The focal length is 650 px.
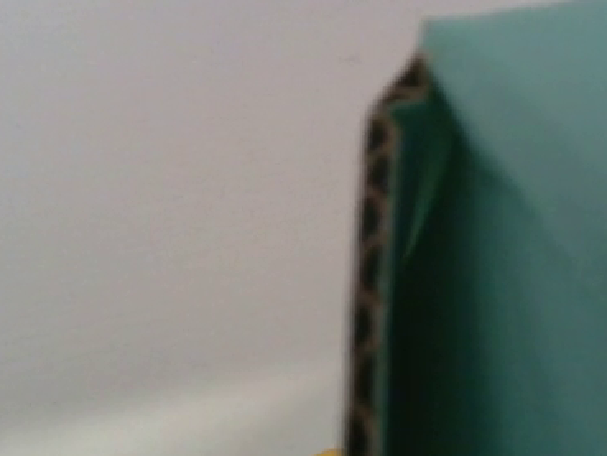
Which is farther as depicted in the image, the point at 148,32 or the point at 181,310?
the point at 148,32

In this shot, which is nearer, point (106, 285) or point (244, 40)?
point (106, 285)

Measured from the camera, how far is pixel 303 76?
21.5cm

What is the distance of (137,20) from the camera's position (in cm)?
21.3

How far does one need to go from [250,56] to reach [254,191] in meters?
0.047

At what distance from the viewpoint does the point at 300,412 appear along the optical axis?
0.603 ft

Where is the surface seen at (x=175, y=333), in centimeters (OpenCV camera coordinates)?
(-3.6, 3.0, 18.7)

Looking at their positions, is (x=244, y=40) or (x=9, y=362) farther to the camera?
(x=244, y=40)

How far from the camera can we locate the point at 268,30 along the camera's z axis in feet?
0.715

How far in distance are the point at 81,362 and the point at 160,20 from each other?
0.110 metres

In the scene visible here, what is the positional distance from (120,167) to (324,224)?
0.063 metres

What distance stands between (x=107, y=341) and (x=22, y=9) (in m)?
0.108

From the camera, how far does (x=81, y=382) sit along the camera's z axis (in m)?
0.180

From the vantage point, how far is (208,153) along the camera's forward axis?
0.666 ft

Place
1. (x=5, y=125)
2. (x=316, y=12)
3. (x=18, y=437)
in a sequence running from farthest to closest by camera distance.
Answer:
(x=316, y=12), (x=5, y=125), (x=18, y=437)

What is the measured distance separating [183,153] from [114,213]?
2.7 cm

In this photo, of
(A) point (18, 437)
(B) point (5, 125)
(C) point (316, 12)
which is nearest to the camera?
(A) point (18, 437)

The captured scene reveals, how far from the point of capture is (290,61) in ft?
0.707

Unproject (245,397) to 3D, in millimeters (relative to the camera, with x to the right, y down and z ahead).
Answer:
(-16, 48, 183)

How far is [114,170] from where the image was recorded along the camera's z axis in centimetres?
19.8

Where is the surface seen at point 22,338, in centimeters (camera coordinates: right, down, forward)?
(-7.6, 3.0, 18.2)

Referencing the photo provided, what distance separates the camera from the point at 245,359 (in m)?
0.186
